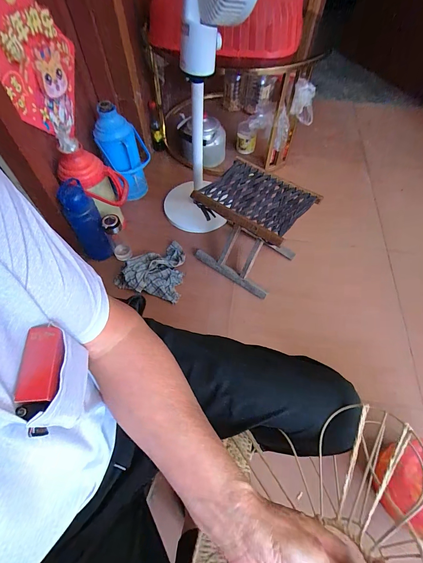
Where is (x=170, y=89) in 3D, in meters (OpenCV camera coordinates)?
(-0.193, -0.903, 1.293)

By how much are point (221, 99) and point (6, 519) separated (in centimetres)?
181.5

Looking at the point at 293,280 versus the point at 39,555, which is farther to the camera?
the point at 293,280

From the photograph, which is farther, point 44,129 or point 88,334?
point 44,129

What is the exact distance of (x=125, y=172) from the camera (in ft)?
3.443

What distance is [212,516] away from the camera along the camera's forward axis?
0.870 ft

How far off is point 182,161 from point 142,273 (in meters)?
0.676

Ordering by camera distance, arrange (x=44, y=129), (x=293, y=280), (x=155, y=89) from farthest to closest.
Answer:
1. (x=155, y=89)
2. (x=293, y=280)
3. (x=44, y=129)

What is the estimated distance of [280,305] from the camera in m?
0.977

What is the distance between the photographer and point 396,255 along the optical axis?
1100 millimetres

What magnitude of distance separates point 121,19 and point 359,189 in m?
1.013

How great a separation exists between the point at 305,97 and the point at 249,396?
117.1cm

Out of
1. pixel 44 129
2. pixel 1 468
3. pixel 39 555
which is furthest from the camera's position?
pixel 44 129

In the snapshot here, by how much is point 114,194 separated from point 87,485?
0.914 metres

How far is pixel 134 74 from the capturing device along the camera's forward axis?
3.276 ft

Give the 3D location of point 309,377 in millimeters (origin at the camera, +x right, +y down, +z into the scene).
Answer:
(145, 142, 405)

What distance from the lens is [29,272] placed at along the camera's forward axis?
0.210 metres

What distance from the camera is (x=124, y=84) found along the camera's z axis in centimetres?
99.7

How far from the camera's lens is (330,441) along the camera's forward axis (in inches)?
14.38

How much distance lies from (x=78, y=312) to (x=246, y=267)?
778 mm

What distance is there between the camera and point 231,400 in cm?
38.6

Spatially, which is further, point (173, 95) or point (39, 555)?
point (173, 95)

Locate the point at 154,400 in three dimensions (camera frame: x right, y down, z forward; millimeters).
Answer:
(-63, 131, 302)
